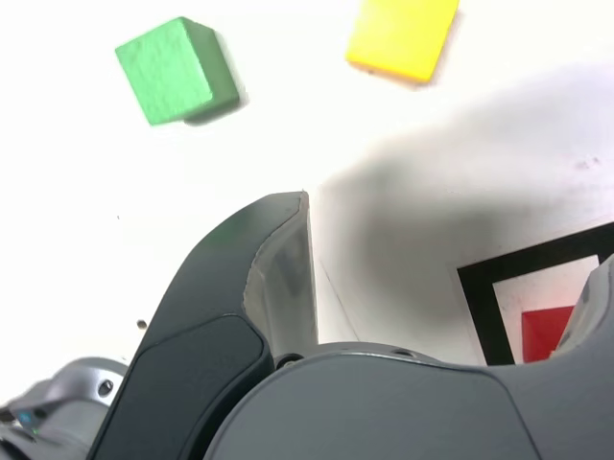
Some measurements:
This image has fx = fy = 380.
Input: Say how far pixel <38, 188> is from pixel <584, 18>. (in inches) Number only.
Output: 13.3
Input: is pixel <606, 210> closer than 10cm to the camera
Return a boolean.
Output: False
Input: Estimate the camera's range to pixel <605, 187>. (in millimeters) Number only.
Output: 210
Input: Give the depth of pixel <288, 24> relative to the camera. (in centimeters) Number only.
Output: 20.1
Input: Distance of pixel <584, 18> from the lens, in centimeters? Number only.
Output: 18.3
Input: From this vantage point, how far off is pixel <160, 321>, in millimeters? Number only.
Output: 76
